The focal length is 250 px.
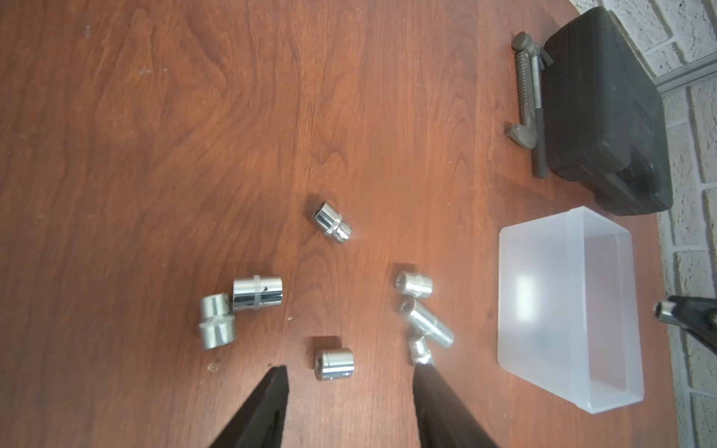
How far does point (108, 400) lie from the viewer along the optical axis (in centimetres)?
11.3

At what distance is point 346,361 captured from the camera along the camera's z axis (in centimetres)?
15.5

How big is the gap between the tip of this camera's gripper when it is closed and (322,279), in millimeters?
78

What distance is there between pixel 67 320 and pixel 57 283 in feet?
0.052

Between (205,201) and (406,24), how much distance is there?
23.1 cm

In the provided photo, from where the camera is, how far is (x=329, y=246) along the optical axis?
17.2cm

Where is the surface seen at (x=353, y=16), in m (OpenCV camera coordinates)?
(0.000, -0.162, 0.204)

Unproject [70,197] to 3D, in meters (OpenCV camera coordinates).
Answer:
(-0.129, -0.014, 0.114)

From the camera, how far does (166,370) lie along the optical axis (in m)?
0.124

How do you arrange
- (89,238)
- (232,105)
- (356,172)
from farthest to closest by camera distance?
(356,172) → (232,105) → (89,238)

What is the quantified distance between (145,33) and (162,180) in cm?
7.6

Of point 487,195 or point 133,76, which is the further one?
point 487,195

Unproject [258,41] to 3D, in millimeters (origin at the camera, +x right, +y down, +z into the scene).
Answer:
(-62, -114, 163)

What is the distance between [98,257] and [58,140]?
0.173 ft

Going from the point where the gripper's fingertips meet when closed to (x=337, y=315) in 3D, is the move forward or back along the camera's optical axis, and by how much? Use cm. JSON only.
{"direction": "forward", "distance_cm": 7.5}

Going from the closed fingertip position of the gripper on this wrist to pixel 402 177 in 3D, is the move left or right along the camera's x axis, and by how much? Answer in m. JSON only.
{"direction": "right", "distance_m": 0.041}

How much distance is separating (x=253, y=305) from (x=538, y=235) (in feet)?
0.796

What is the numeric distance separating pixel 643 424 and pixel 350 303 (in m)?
0.565

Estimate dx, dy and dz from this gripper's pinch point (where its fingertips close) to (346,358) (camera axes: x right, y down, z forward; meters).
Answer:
(-0.004, 0.025, 0.061)

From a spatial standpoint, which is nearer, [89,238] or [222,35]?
[89,238]

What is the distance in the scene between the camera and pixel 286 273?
0.157m

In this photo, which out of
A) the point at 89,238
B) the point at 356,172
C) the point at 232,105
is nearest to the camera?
the point at 89,238

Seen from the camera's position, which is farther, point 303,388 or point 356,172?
point 356,172

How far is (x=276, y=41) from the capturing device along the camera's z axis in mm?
169

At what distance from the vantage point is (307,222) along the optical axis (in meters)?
0.167

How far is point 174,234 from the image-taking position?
13.1cm

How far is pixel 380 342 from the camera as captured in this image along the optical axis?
0.606 feet
